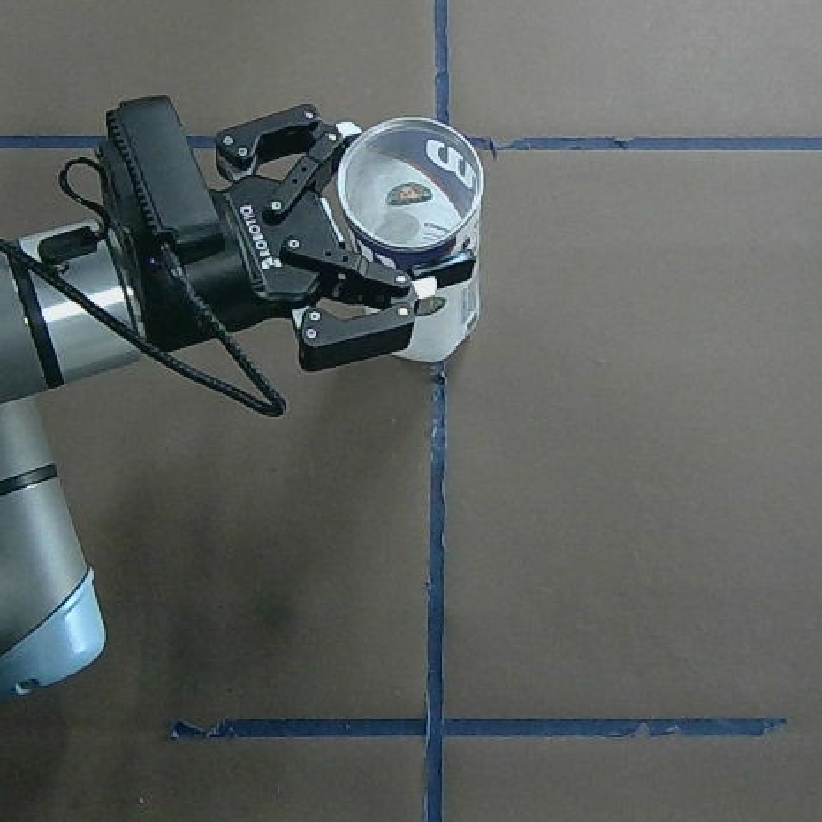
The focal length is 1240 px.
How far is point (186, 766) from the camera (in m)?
0.75
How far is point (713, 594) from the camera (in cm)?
78.7
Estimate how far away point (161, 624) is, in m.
0.78
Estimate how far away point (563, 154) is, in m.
0.89
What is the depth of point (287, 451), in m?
0.82
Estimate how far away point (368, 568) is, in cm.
78.9
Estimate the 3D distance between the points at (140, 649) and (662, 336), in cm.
39.6
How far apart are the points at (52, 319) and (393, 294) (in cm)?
16.7
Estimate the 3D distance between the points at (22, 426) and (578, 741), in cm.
38.0
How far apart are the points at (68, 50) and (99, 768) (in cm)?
50.9
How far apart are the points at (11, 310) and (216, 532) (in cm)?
27.5
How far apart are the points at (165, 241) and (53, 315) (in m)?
0.08
